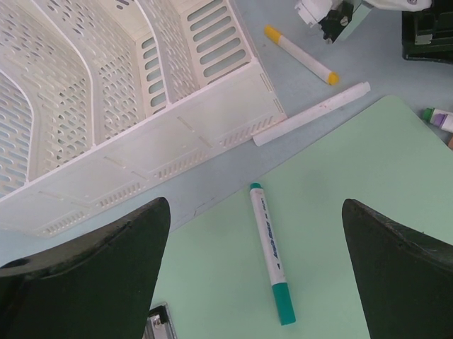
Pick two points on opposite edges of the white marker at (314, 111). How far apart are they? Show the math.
Physical size ≈ 12.1 cm
Opposite edges: (255, 141), (369, 85)
Size in the image = √((369 − 255)² + (141 − 85)²) = 127 px
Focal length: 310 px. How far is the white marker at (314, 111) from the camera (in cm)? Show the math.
Depth = focal length × physical size / size in the image = 310 × 12.1 / 127 = 29.5 cm
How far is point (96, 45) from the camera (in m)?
0.343
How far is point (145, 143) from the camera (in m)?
0.277
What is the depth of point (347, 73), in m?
0.309
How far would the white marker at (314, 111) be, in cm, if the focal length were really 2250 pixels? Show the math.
Depth = focal length × physical size / size in the image = 2250 × 12.1 / 127 = 214.4 cm
